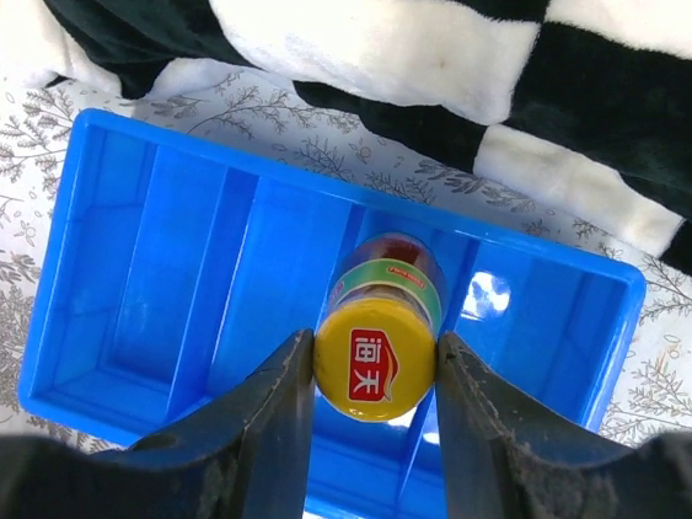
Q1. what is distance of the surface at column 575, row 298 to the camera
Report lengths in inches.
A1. about 14 inches

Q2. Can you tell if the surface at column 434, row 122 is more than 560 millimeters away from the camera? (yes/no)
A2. no

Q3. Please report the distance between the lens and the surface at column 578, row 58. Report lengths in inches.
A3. about 8 inches

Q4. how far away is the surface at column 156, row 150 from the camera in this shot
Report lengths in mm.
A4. about 406 millimeters

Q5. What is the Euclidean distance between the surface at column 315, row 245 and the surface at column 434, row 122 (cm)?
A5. about 12 centimeters

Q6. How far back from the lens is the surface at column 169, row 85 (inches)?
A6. about 16 inches

